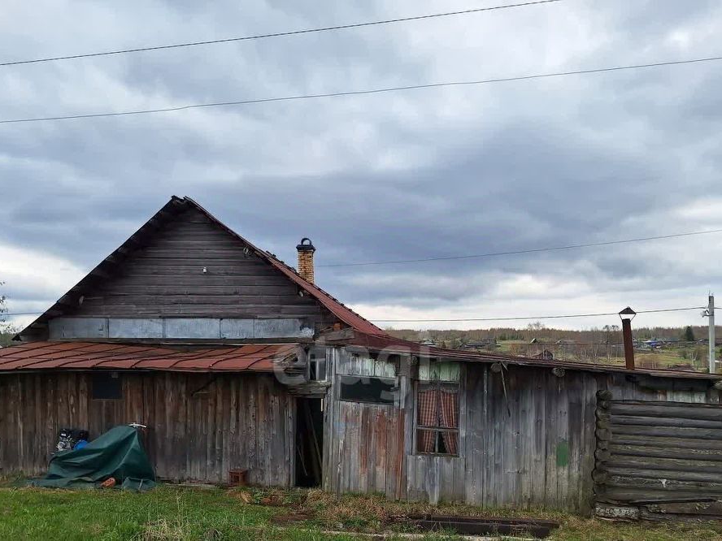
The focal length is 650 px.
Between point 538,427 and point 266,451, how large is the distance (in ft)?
20.2

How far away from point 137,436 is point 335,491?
480 centimetres

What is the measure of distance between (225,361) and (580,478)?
7.78 meters

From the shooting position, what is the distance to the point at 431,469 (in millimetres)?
12721

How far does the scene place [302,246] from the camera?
24615mm

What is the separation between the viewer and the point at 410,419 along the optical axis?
13.0 m

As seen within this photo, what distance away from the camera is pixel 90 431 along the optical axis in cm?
1554

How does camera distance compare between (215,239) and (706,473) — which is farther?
(215,239)

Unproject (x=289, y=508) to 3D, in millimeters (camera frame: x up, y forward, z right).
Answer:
(-4554, 12389, -1359)

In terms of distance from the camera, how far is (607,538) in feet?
34.4

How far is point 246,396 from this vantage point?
591 inches

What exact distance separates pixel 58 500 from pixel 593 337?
169ft

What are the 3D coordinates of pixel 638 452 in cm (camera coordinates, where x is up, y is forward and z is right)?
(-334, 1200, 509)

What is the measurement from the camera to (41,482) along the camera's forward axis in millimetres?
14348

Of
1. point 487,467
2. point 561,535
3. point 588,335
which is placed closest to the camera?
point 561,535

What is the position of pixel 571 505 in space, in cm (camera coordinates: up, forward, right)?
(-436, 1210, 391)

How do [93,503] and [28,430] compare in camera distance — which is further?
[28,430]

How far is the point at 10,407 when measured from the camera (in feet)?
52.0

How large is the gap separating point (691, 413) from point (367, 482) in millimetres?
6255

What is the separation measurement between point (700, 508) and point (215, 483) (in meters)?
9.93

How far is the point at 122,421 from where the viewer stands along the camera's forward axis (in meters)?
15.5

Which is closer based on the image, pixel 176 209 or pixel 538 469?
pixel 538 469

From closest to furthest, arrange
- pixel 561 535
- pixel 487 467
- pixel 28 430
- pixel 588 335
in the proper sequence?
pixel 561 535 → pixel 487 467 → pixel 28 430 → pixel 588 335
